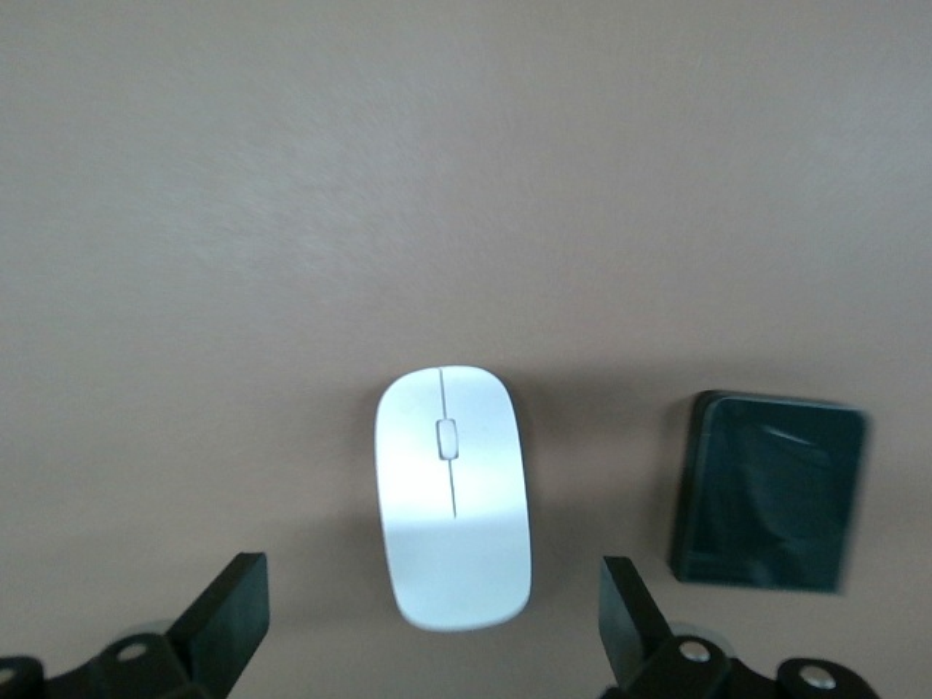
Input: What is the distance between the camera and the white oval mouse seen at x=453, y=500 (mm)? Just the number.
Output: 207
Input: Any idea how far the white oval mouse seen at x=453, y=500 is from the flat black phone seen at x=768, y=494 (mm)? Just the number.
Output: 121
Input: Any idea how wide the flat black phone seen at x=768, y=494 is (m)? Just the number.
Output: 0.066
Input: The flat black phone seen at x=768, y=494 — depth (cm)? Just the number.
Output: 21.5
